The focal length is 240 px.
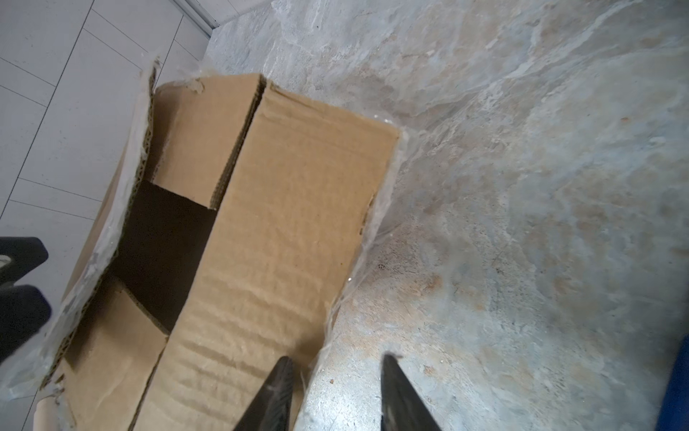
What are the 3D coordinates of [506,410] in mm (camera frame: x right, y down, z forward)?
(116, 109, 159)

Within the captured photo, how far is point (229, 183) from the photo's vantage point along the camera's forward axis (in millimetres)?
110

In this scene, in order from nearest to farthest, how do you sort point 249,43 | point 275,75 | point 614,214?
point 614,214 < point 275,75 < point 249,43

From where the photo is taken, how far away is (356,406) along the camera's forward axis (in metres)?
0.21

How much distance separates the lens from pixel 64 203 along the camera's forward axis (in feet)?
1.50

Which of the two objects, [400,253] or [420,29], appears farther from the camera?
[420,29]

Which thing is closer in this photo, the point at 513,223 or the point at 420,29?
the point at 513,223

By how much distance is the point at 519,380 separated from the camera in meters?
0.16

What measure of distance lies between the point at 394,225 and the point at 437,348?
101 millimetres

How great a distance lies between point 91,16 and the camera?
44.3 centimetres

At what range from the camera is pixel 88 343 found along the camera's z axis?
0.14m

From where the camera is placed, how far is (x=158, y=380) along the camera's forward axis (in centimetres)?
10.5

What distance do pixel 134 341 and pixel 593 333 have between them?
0.850 feet

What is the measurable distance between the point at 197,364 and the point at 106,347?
0.07m

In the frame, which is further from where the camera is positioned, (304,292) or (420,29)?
(420,29)

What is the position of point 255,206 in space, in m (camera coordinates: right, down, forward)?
(-0.034, -0.011, 0.107)

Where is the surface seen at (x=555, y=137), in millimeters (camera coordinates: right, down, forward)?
(166, -66, 179)

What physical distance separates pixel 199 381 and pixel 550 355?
203 millimetres

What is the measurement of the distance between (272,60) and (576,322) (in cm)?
47.4

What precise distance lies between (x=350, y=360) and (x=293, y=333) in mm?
143

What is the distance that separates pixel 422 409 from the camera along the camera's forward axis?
0.207 feet

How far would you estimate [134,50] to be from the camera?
495 mm

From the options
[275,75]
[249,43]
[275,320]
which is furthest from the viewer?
[249,43]
